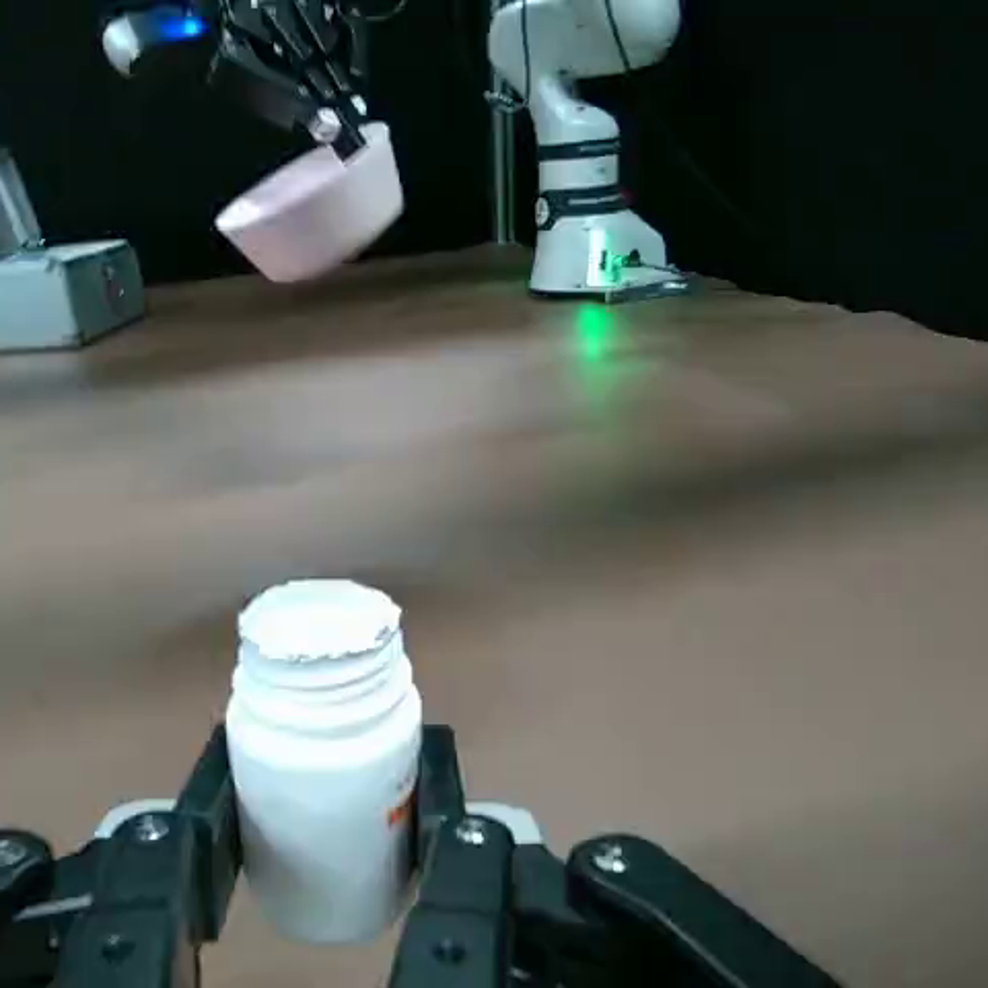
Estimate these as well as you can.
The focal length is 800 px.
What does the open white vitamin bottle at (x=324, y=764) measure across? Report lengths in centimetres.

A grasp on the open white vitamin bottle at (x=324, y=764) requires a jaw opening of about 3.0 cm.

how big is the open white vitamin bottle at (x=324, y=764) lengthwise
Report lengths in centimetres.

At its longest, the open white vitamin bottle at (x=324, y=764) measures roughly 6.0 cm.

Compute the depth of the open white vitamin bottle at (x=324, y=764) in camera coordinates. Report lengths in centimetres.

By my estimate, the open white vitamin bottle at (x=324, y=764) is 12.2 cm from the camera.

